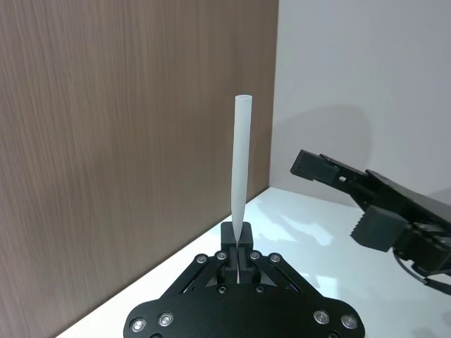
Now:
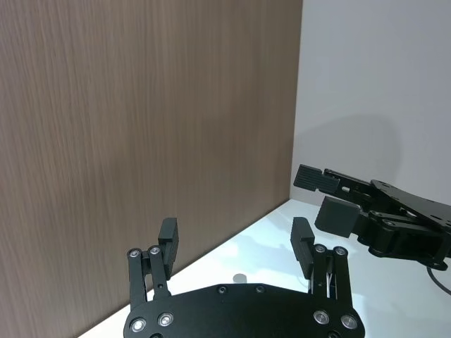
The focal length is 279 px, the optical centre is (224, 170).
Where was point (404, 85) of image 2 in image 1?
[375, 77]
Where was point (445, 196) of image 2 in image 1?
[410, 181]
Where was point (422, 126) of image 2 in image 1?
[391, 116]
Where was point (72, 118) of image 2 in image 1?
[53, 117]
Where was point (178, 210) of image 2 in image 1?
[162, 202]
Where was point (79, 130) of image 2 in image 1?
[61, 129]
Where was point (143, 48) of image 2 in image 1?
[122, 45]
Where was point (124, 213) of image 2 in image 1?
[109, 208]
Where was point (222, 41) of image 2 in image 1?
[200, 35]
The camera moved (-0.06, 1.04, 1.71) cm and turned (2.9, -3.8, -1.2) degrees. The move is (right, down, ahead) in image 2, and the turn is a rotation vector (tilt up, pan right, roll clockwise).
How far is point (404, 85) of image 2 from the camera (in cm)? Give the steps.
Match in image 1: (375, 77)
Lens distortion: small
Corrected for the turn = (375, 77) rotated by (-2.9, 3.8, 1.2) degrees = (399, 93)
Shift in y = 93 − 85 = 8 px, too small to triangulate
Depth ≈ 57.2 cm
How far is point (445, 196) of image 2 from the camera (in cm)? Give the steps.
Match in image 1: (410, 181)
Lens distortion: small
Corrected for the turn = (410, 181) rotated by (-2.9, 3.8, 1.2) degrees = (438, 200)
Shift in x = 438 − 445 = -7 px, too small to triangulate
Depth ≈ 58.1 cm
